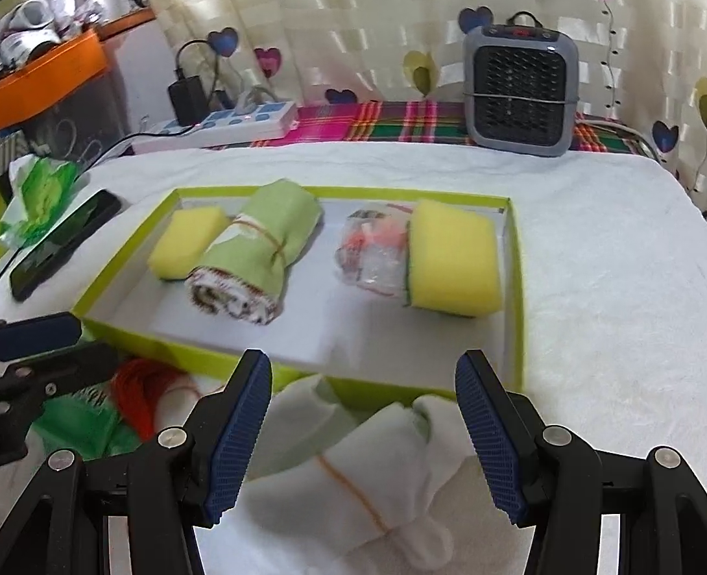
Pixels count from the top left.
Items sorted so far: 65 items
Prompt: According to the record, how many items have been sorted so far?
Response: A total of 65 items have been sorted so far.

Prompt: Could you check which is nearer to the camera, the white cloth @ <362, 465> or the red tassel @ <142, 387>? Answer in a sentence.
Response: The white cloth is closer.

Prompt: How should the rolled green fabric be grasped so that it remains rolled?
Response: Gently, around its middle near the band.

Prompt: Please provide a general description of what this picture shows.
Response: A robotic gripper faces a shallow, lime-edged box holding yellow sponges, a rolled green cloth and a clear plastic item, on a white-covered surface with a small dark appliance behind it.

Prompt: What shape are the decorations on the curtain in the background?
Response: Heart-shaped.

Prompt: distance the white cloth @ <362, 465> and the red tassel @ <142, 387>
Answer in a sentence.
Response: The distance is about 0.147 m.

